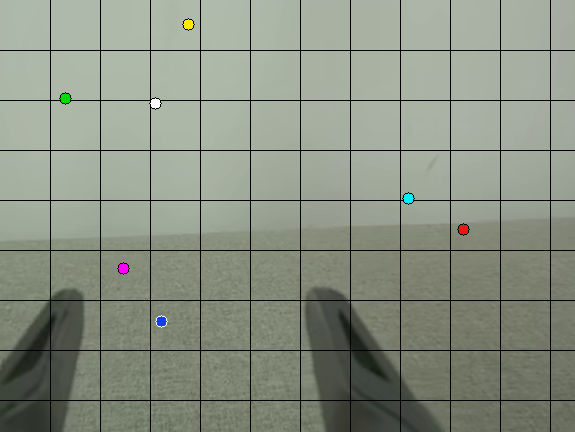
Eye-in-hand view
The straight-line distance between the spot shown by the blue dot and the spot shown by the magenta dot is 0.07 meters.
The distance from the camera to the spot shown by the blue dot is 0.26 meters.
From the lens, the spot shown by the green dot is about 0.46 meters away.
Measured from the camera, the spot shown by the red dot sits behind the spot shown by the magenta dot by 0.11 meters.
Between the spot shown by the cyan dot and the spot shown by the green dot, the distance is 0.34 meters.
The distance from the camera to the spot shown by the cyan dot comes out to 0.59 meters.
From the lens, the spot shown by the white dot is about 0.48 meters away.
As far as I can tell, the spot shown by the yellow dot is 0.47 meters from the camera.
